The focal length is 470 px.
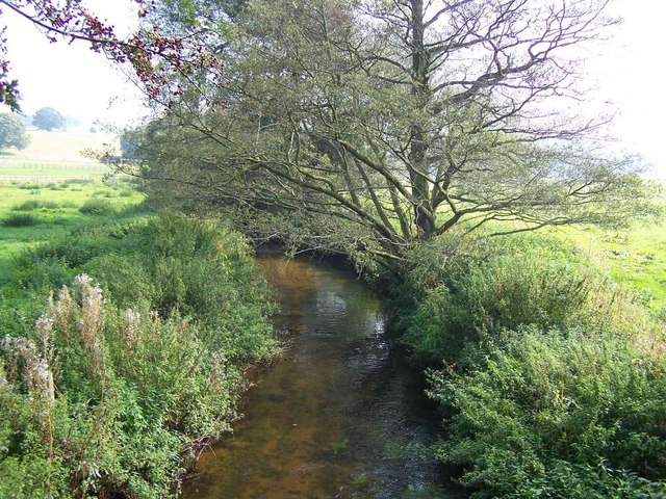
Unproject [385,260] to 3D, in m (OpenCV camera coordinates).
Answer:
(1.69, 0.35, 15.19)

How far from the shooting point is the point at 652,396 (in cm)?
569

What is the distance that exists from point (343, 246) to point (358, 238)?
720 millimetres

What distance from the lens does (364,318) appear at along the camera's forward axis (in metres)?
14.9

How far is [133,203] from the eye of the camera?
1223 inches

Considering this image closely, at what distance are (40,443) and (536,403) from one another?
612 cm

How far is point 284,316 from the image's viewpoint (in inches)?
586

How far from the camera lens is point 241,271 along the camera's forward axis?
14.7m

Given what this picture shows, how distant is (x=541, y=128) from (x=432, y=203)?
3.54m

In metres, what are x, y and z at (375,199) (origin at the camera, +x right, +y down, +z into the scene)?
(1.26, -1.50, 14.11)

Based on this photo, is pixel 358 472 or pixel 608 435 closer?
pixel 608 435

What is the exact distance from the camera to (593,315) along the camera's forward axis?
338 inches

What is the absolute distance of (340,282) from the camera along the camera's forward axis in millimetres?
19094

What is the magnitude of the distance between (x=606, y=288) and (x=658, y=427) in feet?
14.3

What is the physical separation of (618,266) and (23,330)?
15.0m

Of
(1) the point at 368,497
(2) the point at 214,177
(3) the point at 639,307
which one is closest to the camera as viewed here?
(1) the point at 368,497

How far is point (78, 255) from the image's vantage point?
14070 mm

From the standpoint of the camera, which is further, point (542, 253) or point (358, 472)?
point (542, 253)

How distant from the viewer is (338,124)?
1152cm

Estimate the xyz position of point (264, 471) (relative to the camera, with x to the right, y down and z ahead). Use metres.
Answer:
(-1.07, 3.48, 7.43)

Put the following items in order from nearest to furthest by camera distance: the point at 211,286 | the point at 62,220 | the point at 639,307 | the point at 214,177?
the point at 639,307
the point at 211,286
the point at 214,177
the point at 62,220

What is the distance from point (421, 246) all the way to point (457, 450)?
253 inches

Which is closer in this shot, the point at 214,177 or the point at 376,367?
the point at 376,367
